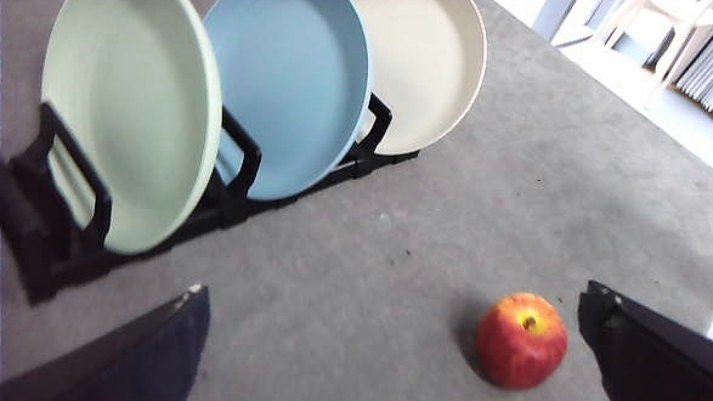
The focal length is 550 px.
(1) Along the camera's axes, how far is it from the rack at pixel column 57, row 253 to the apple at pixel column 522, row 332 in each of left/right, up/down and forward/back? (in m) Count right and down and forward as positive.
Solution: (+0.332, +0.065, +0.037)
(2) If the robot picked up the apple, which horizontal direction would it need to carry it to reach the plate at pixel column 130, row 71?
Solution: left
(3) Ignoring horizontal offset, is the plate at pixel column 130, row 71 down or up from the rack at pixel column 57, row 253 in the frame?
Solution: up
